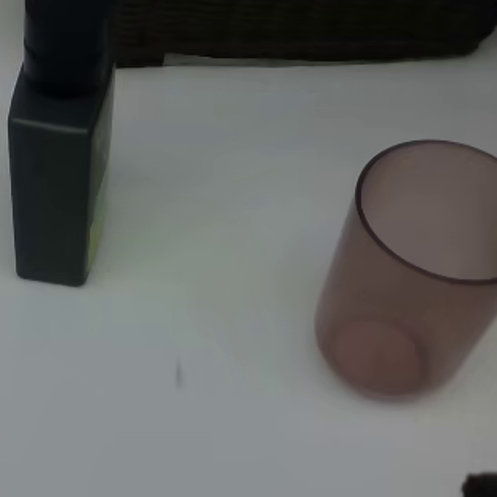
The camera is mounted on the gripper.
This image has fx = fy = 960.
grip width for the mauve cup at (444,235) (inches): 3
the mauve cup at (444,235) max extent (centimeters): 11
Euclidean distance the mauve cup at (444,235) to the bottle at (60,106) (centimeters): 17
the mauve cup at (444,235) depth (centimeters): 40
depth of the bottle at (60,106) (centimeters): 37
